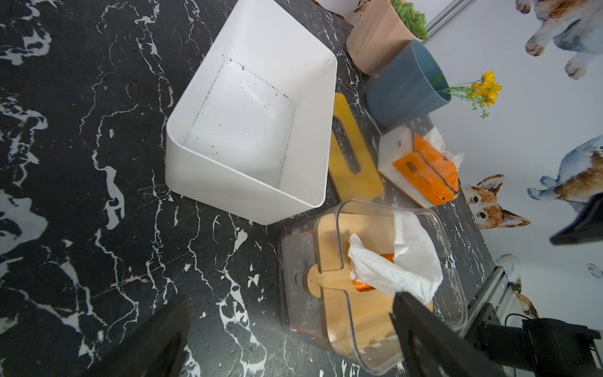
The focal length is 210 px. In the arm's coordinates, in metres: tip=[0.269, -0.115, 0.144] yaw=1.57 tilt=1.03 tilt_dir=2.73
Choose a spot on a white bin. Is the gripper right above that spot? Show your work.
White bin: at (250, 121)
Spot straight below the gripper: (215, 295)
Error right in the image ~ 0.014 m
Error up in the image ~ 0.196 m
Image right, in the arm's axes = (cos(yaw), sin(yaw)) = (cos(1.57), sin(1.57)) = (0.001, 1.000)
Image up, in the arm's axes = (-sin(yaw), cos(yaw)) = (-1.000, 0.001)
Move = error right * image right + error up * image up = 0.014 * (0.001, 1.000) + 0.196 * (-1.000, 0.001) = (-0.196, 0.014) m
New position = tip + move = (0.269, -0.115) + (-0.196, 0.014) = (0.073, -0.101) m
Length of the move = sqrt((-0.196)**2 + 0.014**2) = 0.196 m
Lined up (within 0.02 m)? 0.196 >= 0.02, so no
